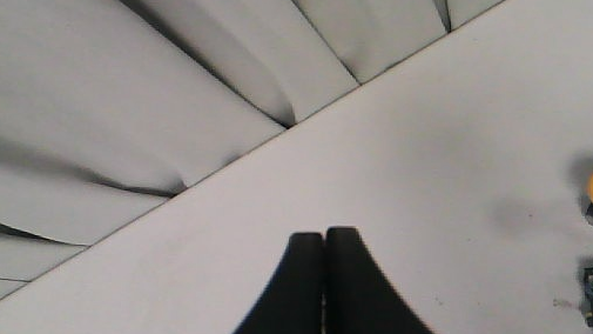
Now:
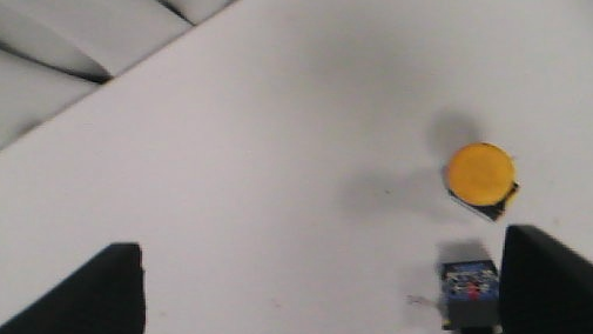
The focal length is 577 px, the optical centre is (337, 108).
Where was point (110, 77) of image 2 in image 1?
[295, 123]
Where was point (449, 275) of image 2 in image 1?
[590, 278]
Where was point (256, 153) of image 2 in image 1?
[415, 183]
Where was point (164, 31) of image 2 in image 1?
[340, 86]
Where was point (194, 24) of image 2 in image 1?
[361, 83]
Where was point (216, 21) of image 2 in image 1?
[379, 81]
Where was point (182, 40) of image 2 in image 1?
[351, 95]
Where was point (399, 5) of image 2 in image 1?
[533, 67]
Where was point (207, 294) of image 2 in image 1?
hidden
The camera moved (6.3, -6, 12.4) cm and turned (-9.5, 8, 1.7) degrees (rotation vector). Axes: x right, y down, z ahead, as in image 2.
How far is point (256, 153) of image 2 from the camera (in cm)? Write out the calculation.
Same point in image 1: (415, 183)
Lens distortion: small
With the camera's turn undone = (415, 183) rotated by (9.5, -8, -1.7) degrees = (334, 85)
Disparity in x = 334 - 256 = 78 px
Pixels from centre = 334 - 337 = -3 px
Depth = (focal length * move right - pixels from centre * move ahead) / disparity = (577 * 6.3 - (-3) * 12.4) / 78 = (3635.1 - (-37.2)) / 78 = 3672.3 / 78 = 47.1 cm
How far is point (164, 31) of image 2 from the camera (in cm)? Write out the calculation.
Same point in image 1: (340, 86)
Lens distortion: small
With the camera's turn undone = (340, 86) rotated by (9.5, -8, -1.7) degrees = (256, -11)
Disparity in x = 256 - 164 = 92 px
Pixels from centre = 256 - 337 = -81 px
Depth = (focal length * move right - pixels from centre * move ahead) / disparity = (577 * 6.3 - (-81) * 12.4) / 92 = (3635.1 - (-1004.4)) / 92 = 4639.5 / 92 = 50.4 cm
